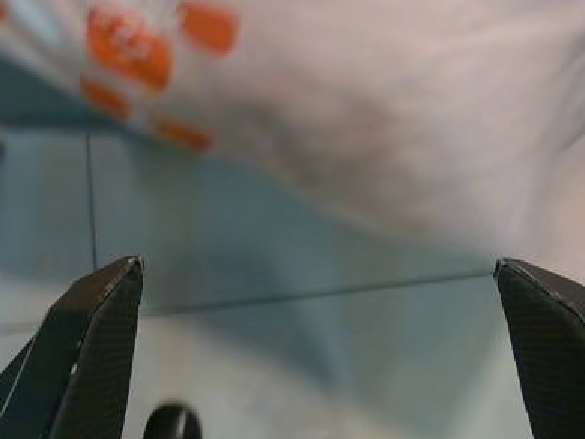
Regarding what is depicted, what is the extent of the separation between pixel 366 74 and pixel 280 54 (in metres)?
0.036

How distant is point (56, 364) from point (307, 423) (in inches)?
25.67

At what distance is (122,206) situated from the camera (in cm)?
80.5

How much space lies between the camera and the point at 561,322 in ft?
0.303

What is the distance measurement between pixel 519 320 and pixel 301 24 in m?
0.158

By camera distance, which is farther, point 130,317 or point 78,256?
point 78,256

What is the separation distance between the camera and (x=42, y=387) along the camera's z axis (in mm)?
74

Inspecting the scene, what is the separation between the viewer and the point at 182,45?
0.256 metres

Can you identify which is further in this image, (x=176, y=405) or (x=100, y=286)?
(x=176, y=405)

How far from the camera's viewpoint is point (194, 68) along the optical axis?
10.16 inches

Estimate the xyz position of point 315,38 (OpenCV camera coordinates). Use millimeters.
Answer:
(8, -69, 230)

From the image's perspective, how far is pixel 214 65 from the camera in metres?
0.253

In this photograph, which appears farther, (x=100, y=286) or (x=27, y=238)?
(x=27, y=238)

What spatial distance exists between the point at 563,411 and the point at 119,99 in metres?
0.253

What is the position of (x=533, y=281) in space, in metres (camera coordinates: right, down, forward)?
(0.041, 0.010, 0.105)

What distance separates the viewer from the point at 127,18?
10.28 inches

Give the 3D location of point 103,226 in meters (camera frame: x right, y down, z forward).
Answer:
(-0.252, 0.009, 0.804)

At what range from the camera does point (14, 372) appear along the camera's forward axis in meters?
0.078

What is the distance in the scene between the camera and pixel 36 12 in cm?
27.6

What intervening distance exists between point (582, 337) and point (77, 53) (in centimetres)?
25.6

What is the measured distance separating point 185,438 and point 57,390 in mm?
661
